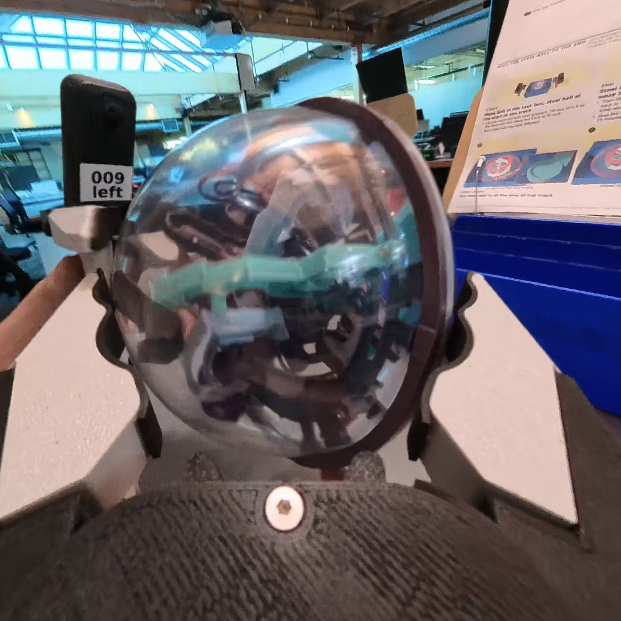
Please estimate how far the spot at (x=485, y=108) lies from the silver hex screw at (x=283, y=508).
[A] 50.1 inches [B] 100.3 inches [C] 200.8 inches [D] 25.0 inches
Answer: D
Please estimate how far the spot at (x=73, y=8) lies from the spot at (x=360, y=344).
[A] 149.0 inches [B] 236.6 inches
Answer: B
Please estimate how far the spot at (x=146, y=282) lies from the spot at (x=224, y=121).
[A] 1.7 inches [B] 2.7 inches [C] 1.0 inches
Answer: B
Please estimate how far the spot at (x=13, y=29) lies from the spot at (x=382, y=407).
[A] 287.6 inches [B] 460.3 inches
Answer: A
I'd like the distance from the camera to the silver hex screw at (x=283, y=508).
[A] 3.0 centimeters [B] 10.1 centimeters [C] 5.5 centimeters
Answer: C
